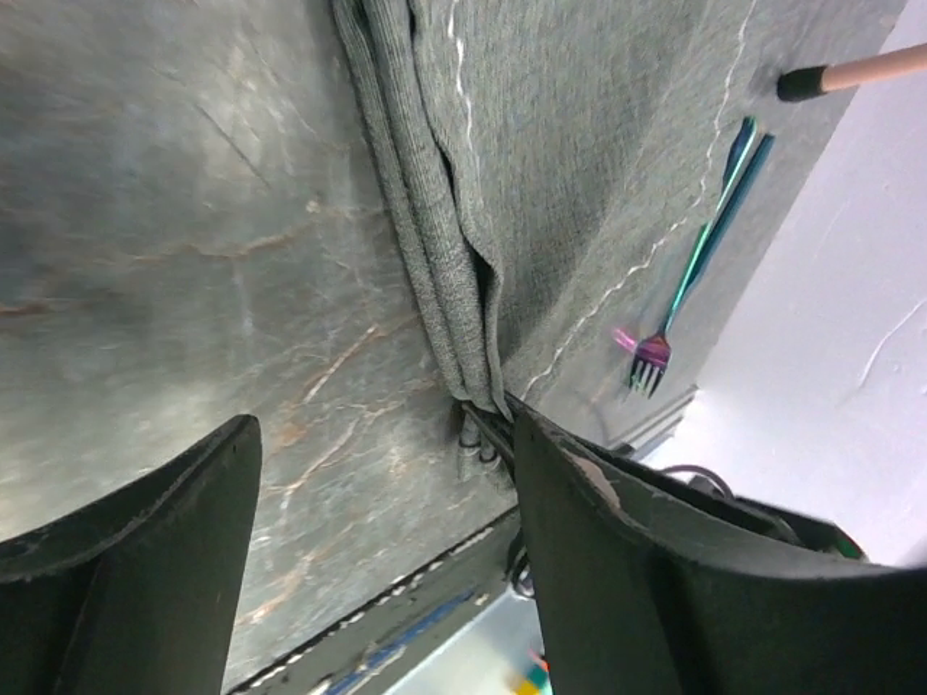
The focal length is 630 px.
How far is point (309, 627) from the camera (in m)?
0.29
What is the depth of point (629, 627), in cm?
7.7
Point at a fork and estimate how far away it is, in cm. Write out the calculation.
Position in the image: (652, 351)
Edge pixels: (635, 391), (756, 133)
Size in pixels = sqrt((756 - 635)**2 + (391 - 133)**2) = 285 px
True size ~ 20.6 cm
Depth = focal length * true size / size in pixels = 630 * 20.6 / 285 = 45.5 cm
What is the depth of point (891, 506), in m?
0.64
